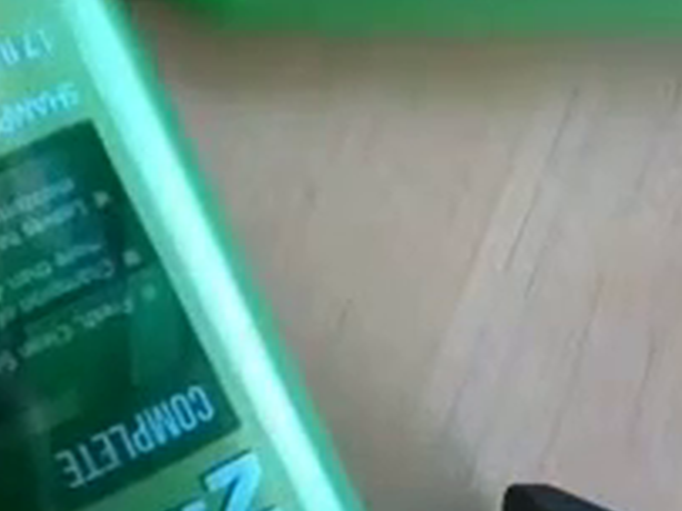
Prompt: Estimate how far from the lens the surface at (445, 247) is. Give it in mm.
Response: 118 millimeters

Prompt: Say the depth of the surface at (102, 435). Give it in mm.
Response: 85 millimeters

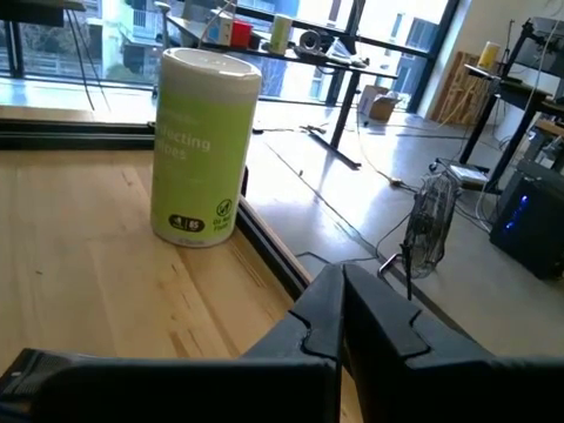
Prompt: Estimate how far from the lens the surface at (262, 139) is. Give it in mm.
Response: 3260 millimeters

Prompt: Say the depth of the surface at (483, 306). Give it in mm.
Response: 1916 millimeters

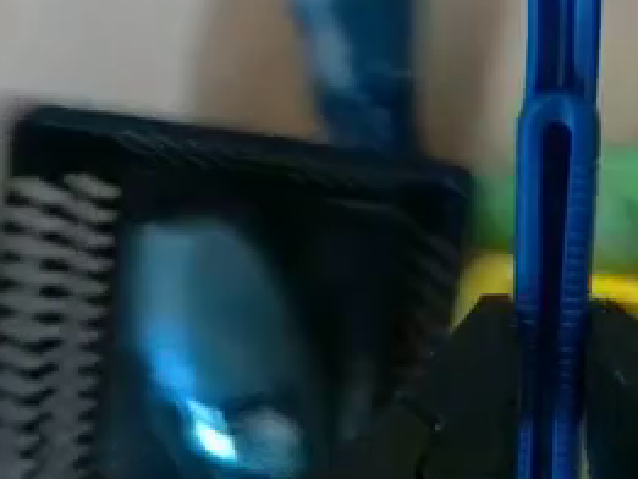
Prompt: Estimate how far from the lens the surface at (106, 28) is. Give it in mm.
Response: 241 millimeters

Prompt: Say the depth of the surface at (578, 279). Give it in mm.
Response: 89 millimeters

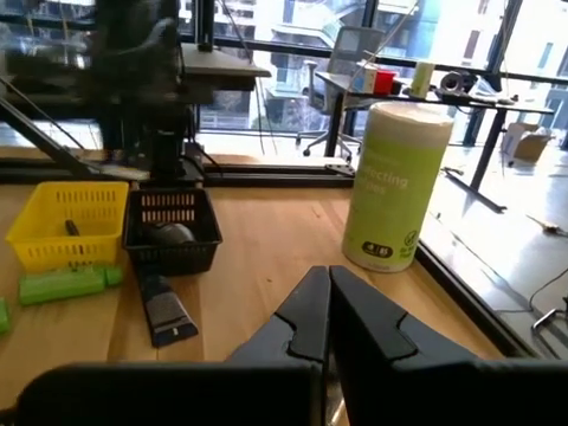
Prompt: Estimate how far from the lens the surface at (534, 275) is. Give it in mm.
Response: 2131 millimeters

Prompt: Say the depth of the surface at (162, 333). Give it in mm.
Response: 381 millimeters

